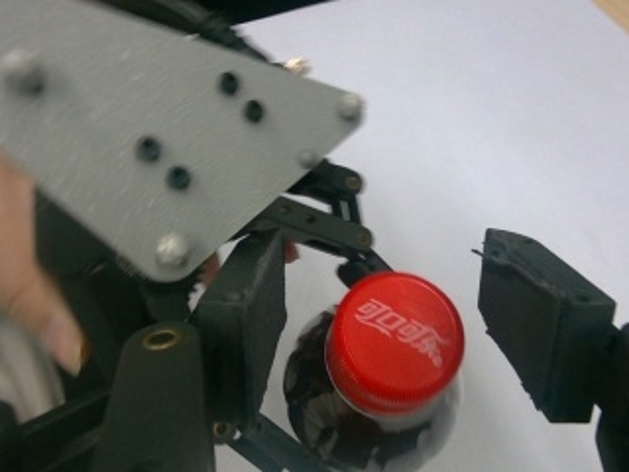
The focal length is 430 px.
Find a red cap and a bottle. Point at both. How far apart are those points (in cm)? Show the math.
Red cap: at (396, 339), depth: about 8.4 cm
Bottle: at (370, 384), depth: about 8.0 cm
Gap across the image: about 0.9 cm
Depth gap = 8.4 - 8.0 = 0.4 cm
Distance = sqrt(gap across the image^2 + depth gap^2) = sqrt(0.9^2 + 0.4^2) = 1.0 cm
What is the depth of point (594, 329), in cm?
9.0
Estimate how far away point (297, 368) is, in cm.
14.6
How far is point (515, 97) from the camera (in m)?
0.385
